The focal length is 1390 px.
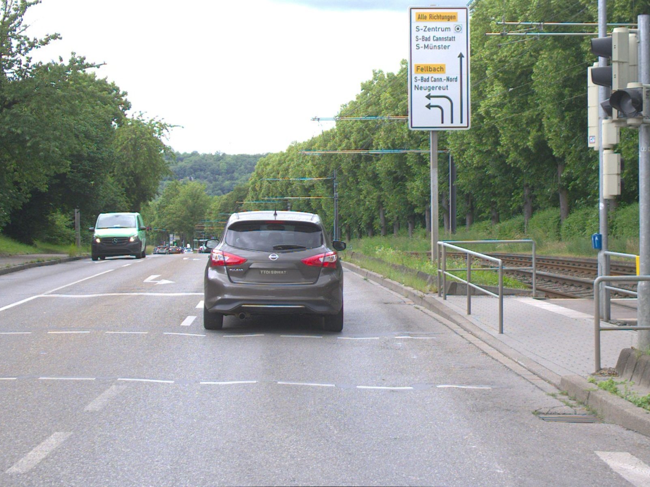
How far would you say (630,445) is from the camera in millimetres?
9754

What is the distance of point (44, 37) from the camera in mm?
51314

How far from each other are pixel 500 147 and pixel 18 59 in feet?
88.5

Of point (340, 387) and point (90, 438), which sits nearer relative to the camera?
point (90, 438)

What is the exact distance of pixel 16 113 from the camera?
50.3 m

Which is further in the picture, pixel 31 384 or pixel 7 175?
pixel 7 175

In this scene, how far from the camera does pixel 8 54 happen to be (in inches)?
2034

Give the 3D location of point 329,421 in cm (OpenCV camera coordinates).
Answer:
(4, 133, 1047)

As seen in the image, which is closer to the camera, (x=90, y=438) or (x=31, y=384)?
(x=90, y=438)

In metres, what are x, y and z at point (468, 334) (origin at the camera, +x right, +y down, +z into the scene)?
(1.83, 1.15, 17.73)

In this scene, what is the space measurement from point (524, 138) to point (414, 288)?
123ft

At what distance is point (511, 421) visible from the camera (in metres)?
10.8

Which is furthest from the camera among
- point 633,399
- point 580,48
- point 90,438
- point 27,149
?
point 580,48

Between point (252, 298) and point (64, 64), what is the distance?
36.8 metres

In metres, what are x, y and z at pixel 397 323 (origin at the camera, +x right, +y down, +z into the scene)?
(1.00, 1.09, 19.13)

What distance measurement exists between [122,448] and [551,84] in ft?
154

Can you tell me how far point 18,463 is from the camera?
27.5 feet

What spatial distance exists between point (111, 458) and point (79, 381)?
3.96 meters

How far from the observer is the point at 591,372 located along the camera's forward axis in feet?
44.1

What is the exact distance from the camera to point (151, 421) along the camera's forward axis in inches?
403

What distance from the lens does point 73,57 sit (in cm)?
5143

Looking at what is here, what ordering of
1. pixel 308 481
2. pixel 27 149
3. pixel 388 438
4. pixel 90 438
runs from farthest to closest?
pixel 27 149
pixel 388 438
pixel 90 438
pixel 308 481

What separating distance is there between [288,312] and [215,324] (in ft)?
3.52
